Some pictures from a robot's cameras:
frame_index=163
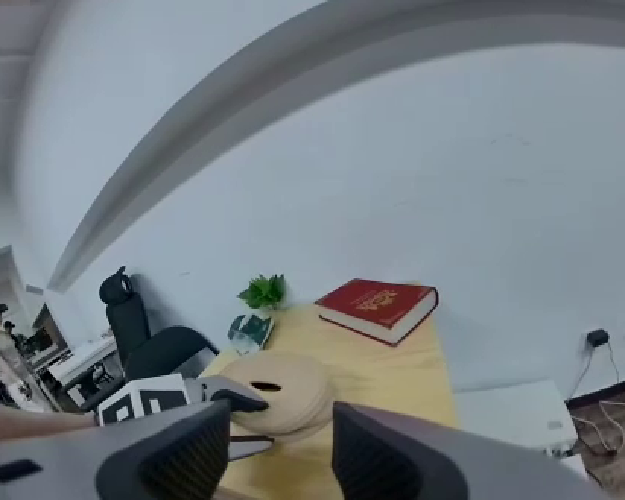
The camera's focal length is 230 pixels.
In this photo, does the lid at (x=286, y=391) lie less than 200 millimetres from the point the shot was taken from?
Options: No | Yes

No

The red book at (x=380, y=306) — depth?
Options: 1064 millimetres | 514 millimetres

514 millimetres

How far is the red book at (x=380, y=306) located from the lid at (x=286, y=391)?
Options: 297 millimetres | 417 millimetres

297 millimetres

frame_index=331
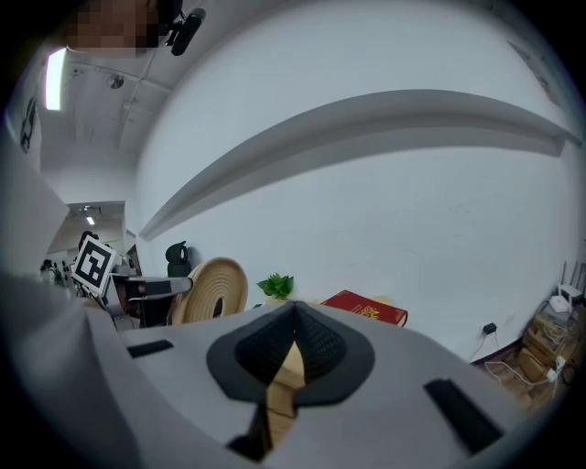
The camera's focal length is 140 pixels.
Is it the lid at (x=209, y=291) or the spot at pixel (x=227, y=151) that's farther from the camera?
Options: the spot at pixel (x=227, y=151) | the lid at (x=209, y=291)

the spot at pixel (x=227, y=151)

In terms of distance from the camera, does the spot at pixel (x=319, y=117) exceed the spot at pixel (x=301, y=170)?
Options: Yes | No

No

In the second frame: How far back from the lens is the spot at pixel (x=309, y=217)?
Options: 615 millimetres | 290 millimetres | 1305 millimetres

615 millimetres

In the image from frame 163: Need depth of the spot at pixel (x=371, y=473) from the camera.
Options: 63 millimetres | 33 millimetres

63 millimetres

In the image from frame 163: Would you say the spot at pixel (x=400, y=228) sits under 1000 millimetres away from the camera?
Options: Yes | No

Yes

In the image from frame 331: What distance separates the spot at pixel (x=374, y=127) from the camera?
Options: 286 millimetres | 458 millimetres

458 millimetres

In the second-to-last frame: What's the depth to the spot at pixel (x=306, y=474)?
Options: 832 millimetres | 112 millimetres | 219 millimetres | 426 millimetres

219 millimetres

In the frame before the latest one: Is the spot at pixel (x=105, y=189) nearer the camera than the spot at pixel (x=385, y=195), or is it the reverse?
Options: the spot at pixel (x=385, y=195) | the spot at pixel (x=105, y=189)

the spot at pixel (x=385, y=195)

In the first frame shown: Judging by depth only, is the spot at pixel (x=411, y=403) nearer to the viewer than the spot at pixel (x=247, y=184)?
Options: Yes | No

Yes

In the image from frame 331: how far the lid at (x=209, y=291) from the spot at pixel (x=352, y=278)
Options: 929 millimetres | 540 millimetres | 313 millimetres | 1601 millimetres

540 millimetres

